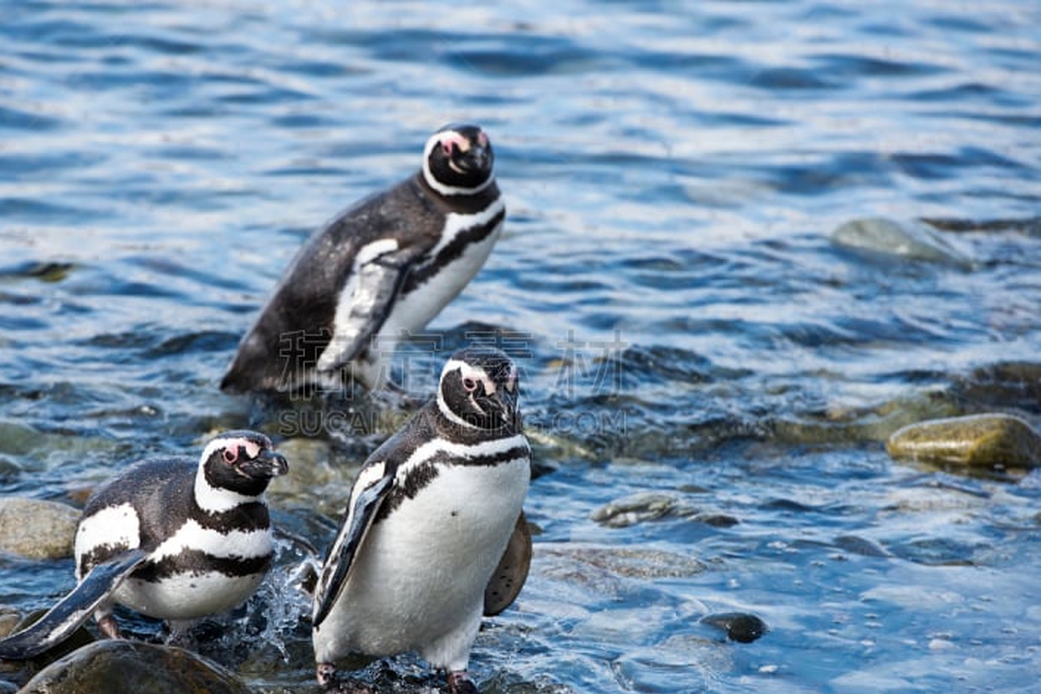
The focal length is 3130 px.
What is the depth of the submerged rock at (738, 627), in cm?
1109.4
